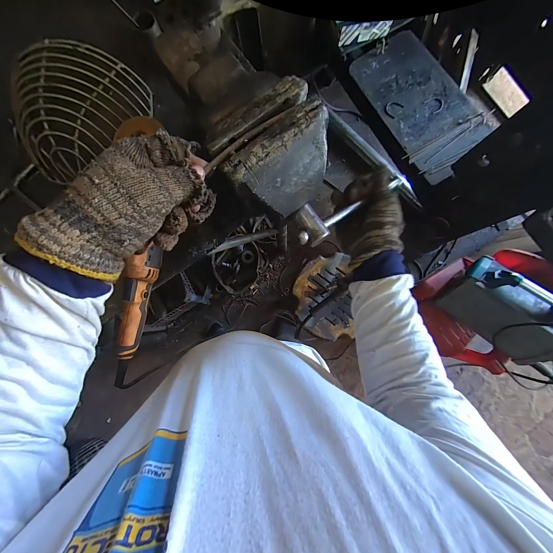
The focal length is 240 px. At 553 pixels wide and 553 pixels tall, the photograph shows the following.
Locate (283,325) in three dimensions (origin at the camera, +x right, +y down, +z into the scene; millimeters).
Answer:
(39, 261, 1271)

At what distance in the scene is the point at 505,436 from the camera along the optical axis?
1289mm

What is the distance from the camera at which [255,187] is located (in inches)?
9.87

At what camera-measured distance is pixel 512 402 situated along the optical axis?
1237 mm

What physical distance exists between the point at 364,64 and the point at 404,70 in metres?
0.171

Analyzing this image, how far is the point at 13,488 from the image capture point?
179mm

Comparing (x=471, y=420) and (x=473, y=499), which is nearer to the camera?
(x=473, y=499)

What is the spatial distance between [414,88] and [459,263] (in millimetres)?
763

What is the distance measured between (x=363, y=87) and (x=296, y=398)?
125.5 centimetres

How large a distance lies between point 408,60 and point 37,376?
1530mm

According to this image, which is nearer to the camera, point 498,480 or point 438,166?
point 498,480

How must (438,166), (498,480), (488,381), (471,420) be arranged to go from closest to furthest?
(498,480), (471,420), (438,166), (488,381)

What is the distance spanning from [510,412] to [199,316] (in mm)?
1720

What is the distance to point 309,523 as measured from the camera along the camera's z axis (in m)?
0.150

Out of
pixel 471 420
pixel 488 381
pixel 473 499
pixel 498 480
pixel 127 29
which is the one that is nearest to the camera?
pixel 473 499

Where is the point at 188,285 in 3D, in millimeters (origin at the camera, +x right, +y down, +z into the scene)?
(-428, 45, 1174)

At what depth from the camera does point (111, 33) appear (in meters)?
0.487

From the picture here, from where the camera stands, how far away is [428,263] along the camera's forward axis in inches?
52.12

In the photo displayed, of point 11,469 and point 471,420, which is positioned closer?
point 11,469

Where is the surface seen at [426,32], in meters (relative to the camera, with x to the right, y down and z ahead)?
(0.788, -1.288, 1.263)

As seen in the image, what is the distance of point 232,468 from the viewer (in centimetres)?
18.6

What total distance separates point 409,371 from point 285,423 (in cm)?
19.3

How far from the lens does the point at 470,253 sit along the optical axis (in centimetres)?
128.0
